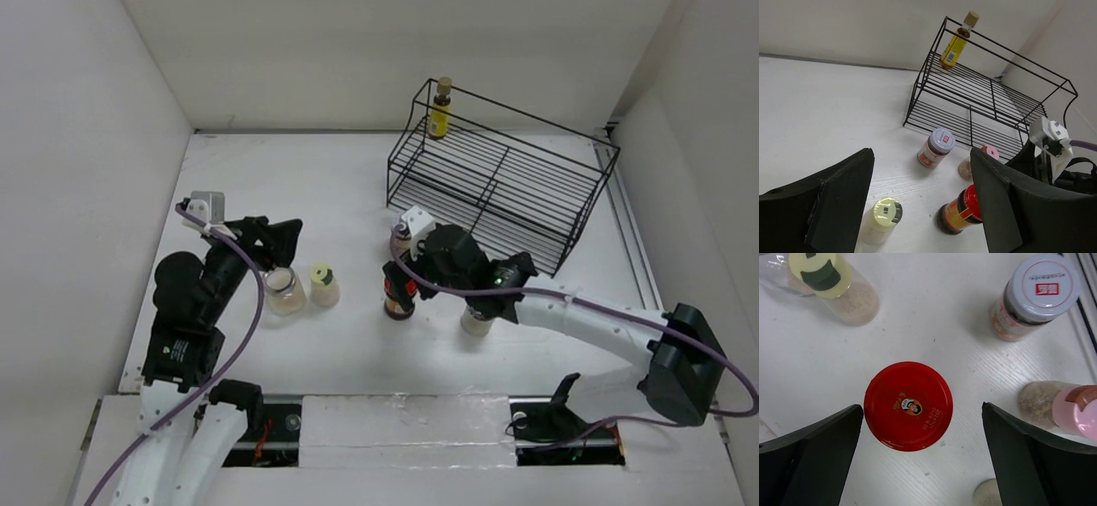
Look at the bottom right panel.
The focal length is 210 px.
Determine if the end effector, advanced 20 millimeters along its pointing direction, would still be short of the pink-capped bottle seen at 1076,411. nope
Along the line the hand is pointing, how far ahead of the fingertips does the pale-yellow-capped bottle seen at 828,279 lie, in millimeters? The approach-axis offset between the TCP and the pale-yellow-capped bottle seen at 828,279 is 119 millimeters.
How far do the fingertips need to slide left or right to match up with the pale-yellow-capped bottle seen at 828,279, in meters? To be in line with the pale-yellow-capped bottle seen at 828,279, the fingertips should slide 0.090 meters left.
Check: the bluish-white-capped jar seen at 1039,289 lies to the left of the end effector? nope
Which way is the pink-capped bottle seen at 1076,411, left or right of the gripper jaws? Relative to the end effector, the pink-capped bottle seen at 1076,411 falls on the right.
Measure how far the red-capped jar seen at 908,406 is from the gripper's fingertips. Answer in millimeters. The gap from the gripper tips to the red-capped jar seen at 908,406 is around 9 millimeters.
